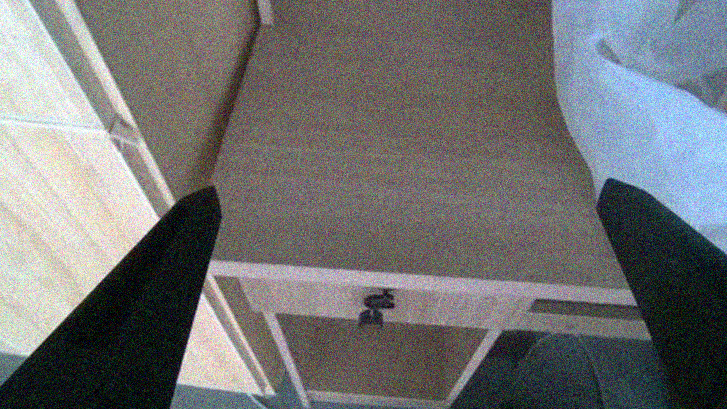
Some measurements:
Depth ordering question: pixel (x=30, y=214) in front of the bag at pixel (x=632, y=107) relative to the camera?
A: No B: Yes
A
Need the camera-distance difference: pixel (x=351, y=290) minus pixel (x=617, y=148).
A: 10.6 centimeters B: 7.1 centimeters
A
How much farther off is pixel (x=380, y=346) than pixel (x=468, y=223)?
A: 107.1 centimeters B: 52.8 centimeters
B
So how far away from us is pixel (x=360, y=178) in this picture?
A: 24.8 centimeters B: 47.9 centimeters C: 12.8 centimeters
B
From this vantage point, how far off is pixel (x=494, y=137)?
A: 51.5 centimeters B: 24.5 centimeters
A
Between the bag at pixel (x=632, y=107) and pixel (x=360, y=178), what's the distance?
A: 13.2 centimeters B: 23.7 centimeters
B
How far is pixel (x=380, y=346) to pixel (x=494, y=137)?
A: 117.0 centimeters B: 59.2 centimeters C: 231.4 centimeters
B
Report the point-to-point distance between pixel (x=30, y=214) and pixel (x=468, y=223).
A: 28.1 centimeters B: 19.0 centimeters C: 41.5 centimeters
C
